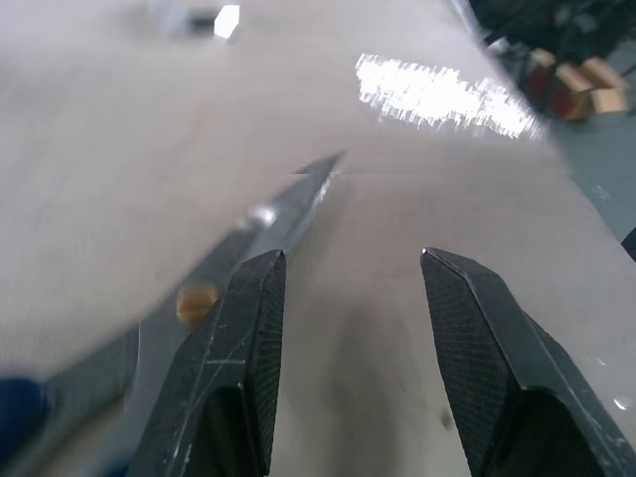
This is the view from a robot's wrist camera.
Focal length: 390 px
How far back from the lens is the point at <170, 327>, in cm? 8.5 cm
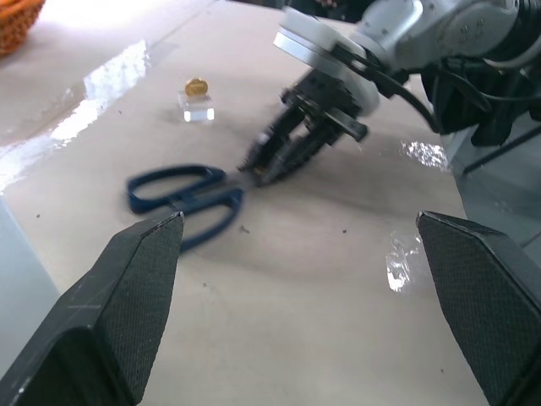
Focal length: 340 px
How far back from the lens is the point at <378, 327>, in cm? 18.8 cm
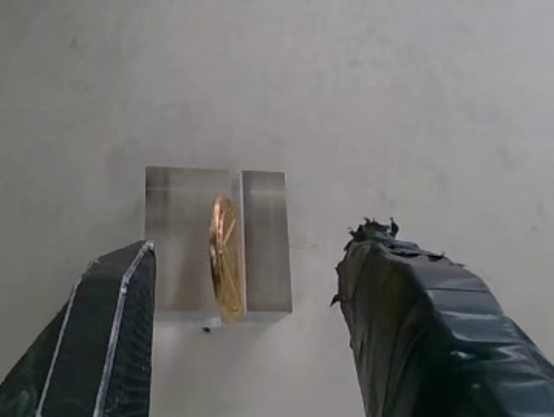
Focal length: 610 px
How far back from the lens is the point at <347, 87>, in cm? 16.0 cm
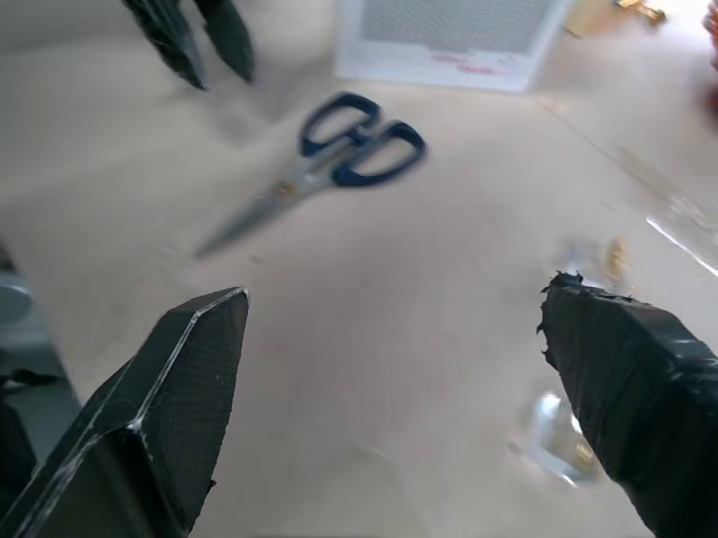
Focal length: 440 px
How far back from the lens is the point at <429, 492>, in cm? 19.5 cm
